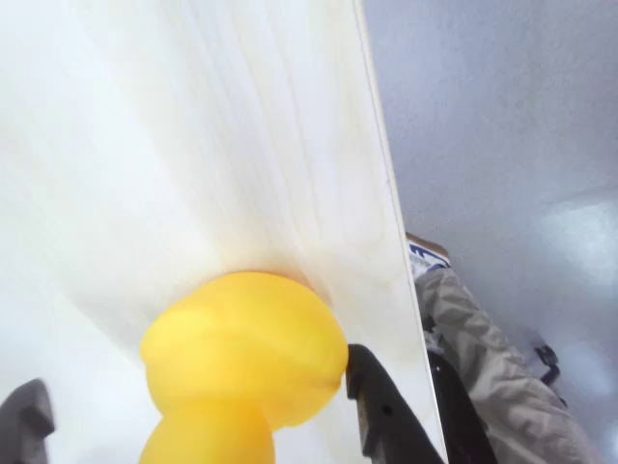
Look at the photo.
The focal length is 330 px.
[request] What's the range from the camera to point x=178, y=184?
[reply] 11.7cm
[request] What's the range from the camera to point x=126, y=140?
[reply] 11.2cm
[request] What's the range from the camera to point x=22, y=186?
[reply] 11.6cm
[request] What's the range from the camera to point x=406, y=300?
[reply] 13.6cm
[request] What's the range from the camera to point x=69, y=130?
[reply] 11.0cm
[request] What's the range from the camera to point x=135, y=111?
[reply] 10.8cm
